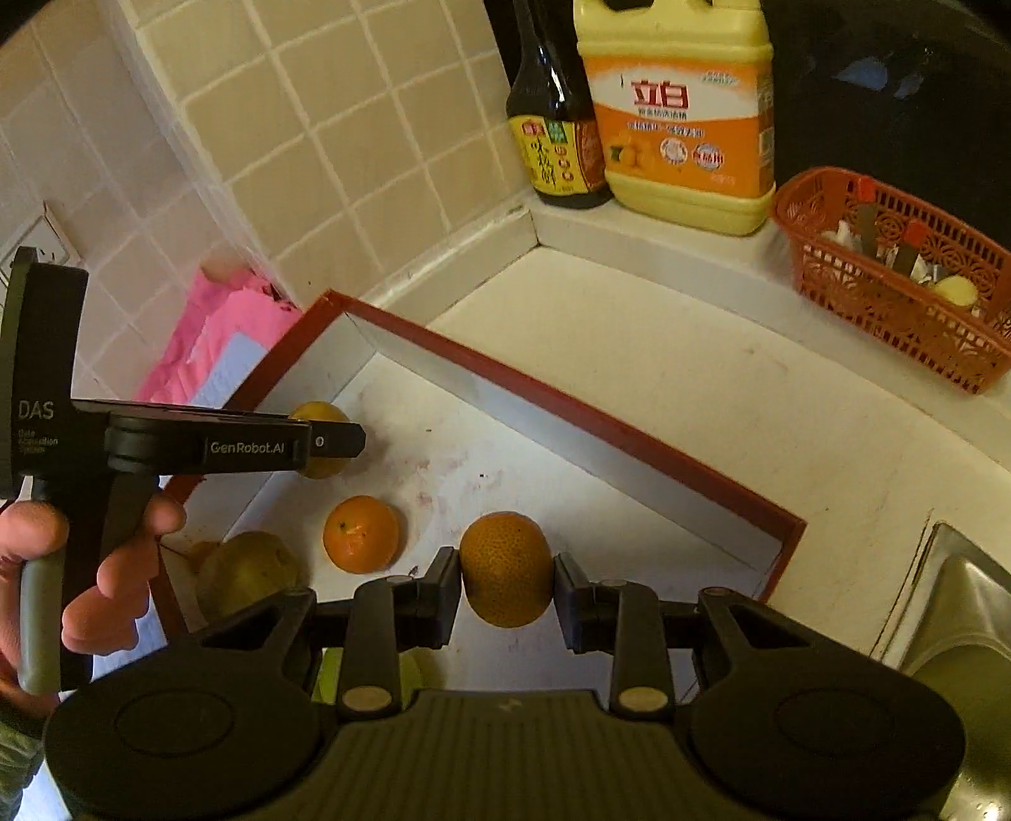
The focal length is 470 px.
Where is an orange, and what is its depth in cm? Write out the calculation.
Pixel: (505, 568)
Opposite edges: (498, 511), (517, 627)
Size in the image = sqrt((517 - 498)^2 + (627 - 511)^2) = 118 px
True size ≈ 3.4 cm
Depth = focal length * true size / size in the image = 470 * 3.4 / 118 = 13.5 cm
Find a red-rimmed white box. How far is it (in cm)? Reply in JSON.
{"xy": [569, 404], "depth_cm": 18.5}
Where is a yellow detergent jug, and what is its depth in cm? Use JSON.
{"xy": [683, 120], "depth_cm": 26.6}
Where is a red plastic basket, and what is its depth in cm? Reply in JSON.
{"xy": [896, 278], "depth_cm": 19.2}
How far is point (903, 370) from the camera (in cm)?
24.0
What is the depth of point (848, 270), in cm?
22.3
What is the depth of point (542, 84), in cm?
31.5
